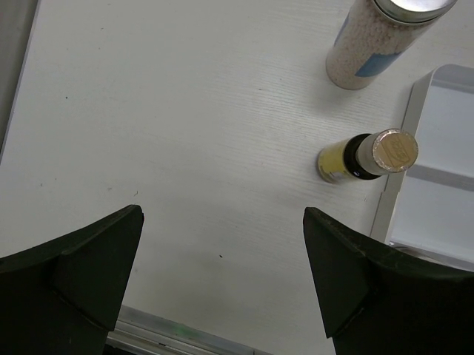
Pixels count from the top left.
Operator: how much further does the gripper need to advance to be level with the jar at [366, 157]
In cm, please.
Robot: 5 centimetres from the fingertips.
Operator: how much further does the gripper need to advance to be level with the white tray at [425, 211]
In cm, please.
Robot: 9 centimetres from the fingertips.
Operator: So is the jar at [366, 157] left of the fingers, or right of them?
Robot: Looks like right.
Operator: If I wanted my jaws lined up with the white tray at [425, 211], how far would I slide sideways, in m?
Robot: My estimate is 0.21 metres right.
